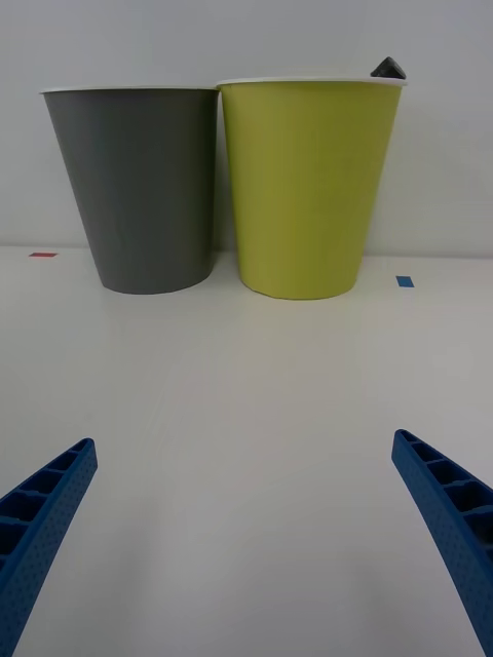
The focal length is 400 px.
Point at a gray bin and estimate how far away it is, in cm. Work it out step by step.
Location: (143, 183)
Endpoints: (130, 88), (130, 292)
Size in pixels = 292 − 88 = 204 px
Physical size ≈ 22.8 cm
Distance = focal length × physical size ÷ size in pixels = 400 × 22.8 ÷ 204 = 44.7 cm
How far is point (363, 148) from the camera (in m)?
0.404
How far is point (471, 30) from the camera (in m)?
0.478
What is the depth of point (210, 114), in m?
0.450
